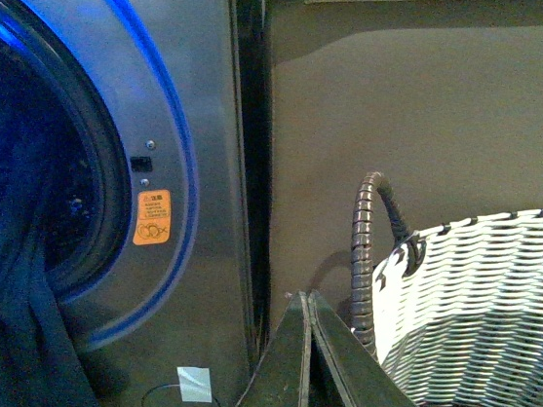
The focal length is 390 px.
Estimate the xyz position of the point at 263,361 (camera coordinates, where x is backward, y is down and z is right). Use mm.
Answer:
(-72, 30, -1)

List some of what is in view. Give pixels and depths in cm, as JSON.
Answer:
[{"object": "machine", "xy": [197, 121], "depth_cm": 32.3}, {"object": "clothes", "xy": [19, 325], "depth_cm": 43.6}]

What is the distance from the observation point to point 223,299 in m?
0.421

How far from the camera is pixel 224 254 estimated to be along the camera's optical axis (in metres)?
0.391

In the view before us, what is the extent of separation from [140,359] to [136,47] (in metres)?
0.368

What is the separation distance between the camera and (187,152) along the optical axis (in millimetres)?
338

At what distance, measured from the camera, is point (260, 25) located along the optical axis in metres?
0.319

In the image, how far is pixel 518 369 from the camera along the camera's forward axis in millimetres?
450

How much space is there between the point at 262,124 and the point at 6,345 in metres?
0.396

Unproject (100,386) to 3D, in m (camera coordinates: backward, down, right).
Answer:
(-0.501, 0.243, -0.226)

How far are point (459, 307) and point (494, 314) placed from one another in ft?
0.159

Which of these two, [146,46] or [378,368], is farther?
[146,46]

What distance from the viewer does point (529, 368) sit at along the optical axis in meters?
0.446

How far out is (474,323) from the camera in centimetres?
42.4

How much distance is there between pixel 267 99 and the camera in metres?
0.339

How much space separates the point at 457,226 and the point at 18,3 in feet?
1.278

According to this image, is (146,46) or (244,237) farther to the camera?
(244,237)

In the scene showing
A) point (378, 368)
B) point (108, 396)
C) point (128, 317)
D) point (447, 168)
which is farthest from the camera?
point (108, 396)
